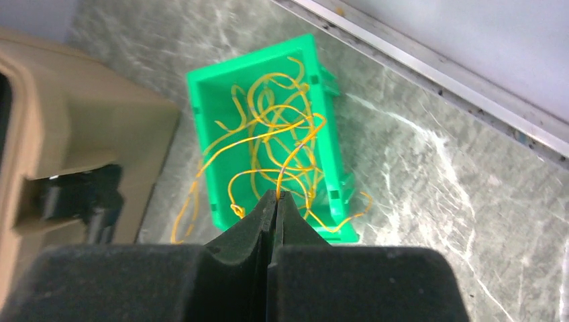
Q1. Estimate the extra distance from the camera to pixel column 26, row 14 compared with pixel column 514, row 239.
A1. About 12.0 cm further away.

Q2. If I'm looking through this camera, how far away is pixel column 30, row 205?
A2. It's 22.2 cm away.

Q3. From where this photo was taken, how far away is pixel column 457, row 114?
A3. It's 25.8 cm away.

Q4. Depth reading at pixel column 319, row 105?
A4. 22.1 cm from the camera.

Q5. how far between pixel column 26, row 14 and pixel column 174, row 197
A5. That's roughly 30.4 cm.

